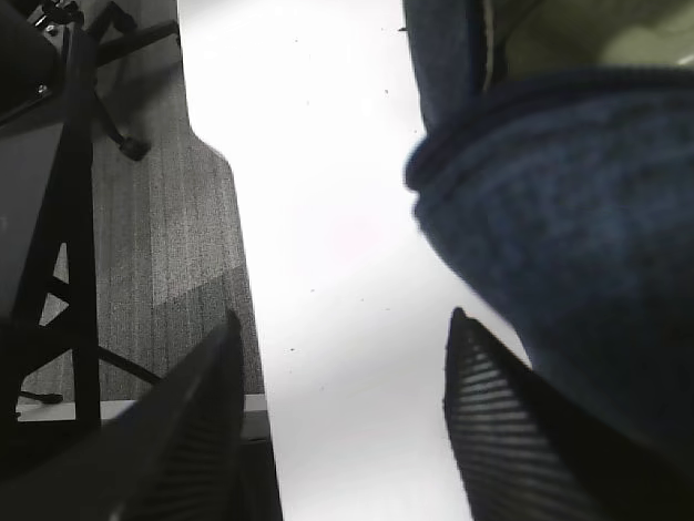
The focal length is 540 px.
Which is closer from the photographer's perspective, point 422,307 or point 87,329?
point 422,307

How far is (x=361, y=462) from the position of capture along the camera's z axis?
21.3cm

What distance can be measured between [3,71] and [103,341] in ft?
3.698

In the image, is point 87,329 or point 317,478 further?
point 87,329

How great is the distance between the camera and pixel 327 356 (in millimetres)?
238

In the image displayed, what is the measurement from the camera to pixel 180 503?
0.079 metres

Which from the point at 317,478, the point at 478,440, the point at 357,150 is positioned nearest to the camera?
the point at 478,440

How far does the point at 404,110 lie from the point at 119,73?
6.281 feet

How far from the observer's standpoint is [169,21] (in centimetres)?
174.8

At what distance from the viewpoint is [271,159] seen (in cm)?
30.6

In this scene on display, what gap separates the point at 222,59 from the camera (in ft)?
1.210

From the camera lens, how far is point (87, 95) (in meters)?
0.390

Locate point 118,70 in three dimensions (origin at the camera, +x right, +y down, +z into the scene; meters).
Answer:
(-0.810, -0.673, 1.915)

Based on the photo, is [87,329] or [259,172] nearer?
[259,172]

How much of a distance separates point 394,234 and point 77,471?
19.4cm

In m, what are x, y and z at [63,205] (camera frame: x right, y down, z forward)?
(-0.192, -0.037, 0.372)

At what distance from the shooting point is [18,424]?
1.405ft

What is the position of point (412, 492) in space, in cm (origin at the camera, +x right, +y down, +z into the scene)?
(2.4, 8.4, 20.1)

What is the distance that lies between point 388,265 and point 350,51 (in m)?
0.146

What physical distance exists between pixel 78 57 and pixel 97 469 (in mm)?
410

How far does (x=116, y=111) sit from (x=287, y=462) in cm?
183.5

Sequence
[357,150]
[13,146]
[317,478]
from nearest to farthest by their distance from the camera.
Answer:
1. [317,478]
2. [357,150]
3. [13,146]

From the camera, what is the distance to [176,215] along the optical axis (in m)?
1.443
